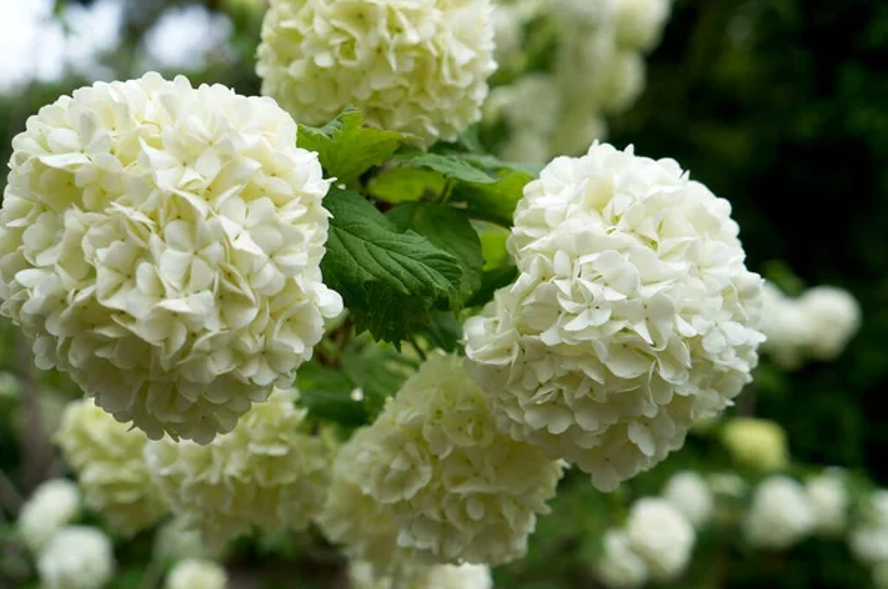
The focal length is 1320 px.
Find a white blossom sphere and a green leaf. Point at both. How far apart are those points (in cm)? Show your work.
White blossom sphere: pixel (616, 314), depth ≈ 31.4 cm
Green leaf: pixel (384, 270), depth ≈ 32.7 cm
Offset across the image ≈ 5.7 cm
Depth offset = 32.7 − 31.4 = 1.3 cm
Straight-line distance = √(offset across the image² + depth offset²) = √(5.7² + 1.3²) = 5.8 cm
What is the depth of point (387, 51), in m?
0.37
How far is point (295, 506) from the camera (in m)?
0.41
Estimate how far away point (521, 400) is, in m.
0.33
